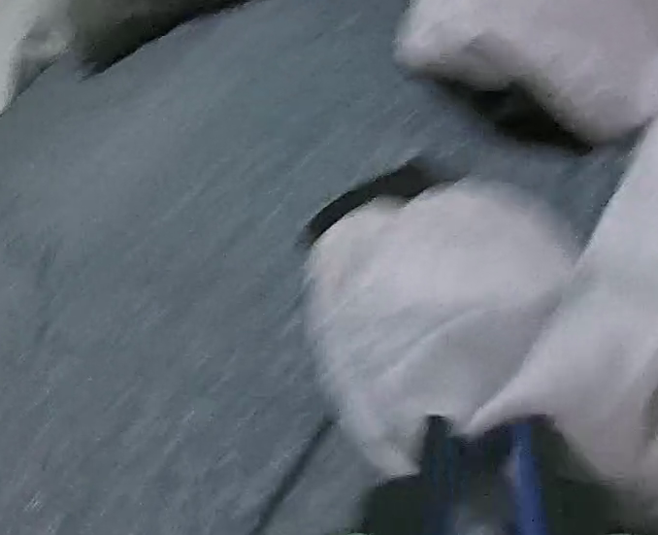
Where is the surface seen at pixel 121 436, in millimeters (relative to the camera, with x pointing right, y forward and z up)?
(-126, 327, -95)

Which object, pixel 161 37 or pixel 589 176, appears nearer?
pixel 589 176

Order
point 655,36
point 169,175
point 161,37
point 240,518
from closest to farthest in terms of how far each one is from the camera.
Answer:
1. point 240,518
2. point 655,36
3. point 169,175
4. point 161,37

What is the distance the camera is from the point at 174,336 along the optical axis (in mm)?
365

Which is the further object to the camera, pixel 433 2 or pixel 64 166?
pixel 64 166

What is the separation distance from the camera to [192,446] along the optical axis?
29.9 cm

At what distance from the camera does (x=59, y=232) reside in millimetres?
544

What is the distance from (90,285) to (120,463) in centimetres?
18.2

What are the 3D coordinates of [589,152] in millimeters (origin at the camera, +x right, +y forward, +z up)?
(153, 326, 70)

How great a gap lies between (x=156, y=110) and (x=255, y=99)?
0.517 feet

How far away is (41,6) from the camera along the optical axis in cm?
104.2

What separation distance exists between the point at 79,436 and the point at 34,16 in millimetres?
1020

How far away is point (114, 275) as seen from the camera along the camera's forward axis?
0.446 metres

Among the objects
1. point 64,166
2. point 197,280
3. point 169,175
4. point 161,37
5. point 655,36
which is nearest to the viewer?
point 655,36

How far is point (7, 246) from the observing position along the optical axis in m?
0.587

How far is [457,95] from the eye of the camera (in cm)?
42.2

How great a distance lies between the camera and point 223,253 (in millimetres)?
401

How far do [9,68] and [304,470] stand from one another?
3.468 feet

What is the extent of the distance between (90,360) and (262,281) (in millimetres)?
141

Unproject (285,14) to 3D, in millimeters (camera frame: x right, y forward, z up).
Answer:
(-64, 667, 298)

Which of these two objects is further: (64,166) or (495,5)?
(64,166)

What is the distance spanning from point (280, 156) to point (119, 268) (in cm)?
15.3

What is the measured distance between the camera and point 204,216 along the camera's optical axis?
1.457ft
